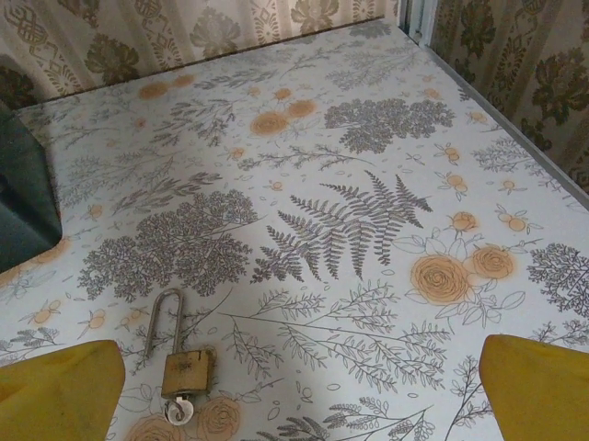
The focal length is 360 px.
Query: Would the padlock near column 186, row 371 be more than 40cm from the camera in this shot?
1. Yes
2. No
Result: 2
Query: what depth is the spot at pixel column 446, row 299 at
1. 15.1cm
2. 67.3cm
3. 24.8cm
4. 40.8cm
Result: 3
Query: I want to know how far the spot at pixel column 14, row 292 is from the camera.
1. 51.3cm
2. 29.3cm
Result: 2
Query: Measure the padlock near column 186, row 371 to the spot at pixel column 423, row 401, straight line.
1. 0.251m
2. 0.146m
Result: 2
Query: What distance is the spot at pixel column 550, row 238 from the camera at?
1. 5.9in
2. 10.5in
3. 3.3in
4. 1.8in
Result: 2
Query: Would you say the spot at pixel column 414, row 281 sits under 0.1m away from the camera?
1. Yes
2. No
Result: 2
